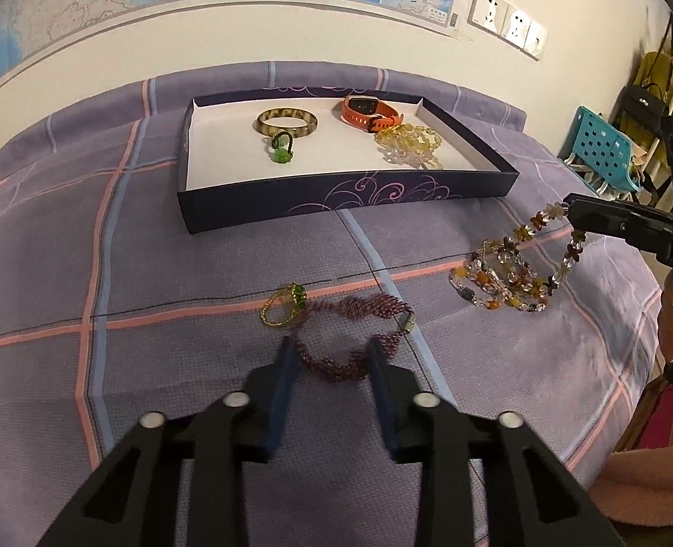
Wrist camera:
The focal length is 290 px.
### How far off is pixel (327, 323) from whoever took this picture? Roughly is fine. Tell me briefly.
5 in.

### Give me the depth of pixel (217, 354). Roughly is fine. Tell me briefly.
Looks like 5 in.

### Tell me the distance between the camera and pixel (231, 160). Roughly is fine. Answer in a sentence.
Its depth is about 8 in.

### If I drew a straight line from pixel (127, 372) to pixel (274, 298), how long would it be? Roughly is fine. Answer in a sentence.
I get 3 in.

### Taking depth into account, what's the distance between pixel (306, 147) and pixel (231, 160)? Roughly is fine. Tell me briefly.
Estimated: 3 in.

